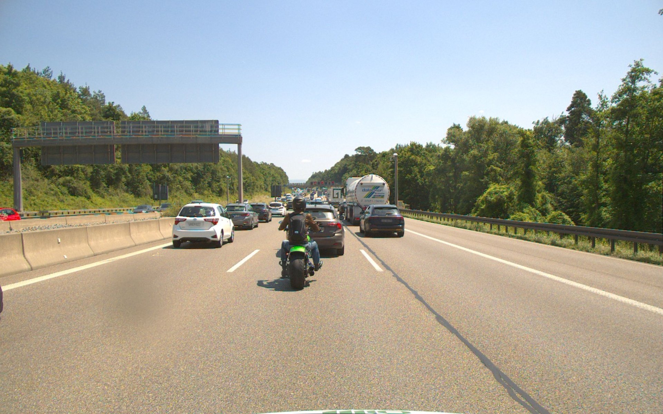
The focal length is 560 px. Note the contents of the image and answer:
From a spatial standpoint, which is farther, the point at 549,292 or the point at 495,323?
the point at 549,292

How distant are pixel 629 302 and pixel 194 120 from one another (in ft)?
167

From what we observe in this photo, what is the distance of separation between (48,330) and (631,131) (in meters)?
37.1

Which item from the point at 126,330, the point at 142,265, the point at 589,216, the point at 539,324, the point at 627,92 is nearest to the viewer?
the point at 126,330

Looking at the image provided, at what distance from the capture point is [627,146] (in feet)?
116

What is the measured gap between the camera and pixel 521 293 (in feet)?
32.2

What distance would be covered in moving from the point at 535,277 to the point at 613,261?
4785mm

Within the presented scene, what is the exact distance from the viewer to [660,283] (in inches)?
439

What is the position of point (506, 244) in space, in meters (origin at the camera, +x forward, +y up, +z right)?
(21.58, -1.51, 6.57)

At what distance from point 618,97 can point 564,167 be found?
99.8ft

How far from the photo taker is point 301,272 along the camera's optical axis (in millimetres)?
9814

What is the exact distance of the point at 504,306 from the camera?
8.56 metres

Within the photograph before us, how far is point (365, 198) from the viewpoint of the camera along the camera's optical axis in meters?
37.7

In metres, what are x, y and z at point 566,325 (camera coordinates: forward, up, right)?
(7.25, -1.52, 2.98)

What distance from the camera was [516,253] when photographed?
17827mm

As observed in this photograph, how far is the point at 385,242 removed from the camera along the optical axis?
2270cm

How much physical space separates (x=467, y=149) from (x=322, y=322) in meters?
71.9

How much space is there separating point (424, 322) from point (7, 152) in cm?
6808

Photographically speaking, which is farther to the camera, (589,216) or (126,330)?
(589,216)

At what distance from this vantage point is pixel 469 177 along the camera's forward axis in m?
69.7

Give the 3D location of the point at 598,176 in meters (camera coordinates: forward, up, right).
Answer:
(43.10, 2.01, 20.19)

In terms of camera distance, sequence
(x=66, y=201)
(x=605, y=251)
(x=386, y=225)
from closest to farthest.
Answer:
1. (x=605, y=251)
2. (x=386, y=225)
3. (x=66, y=201)

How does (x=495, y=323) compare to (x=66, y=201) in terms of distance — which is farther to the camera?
(x=66, y=201)
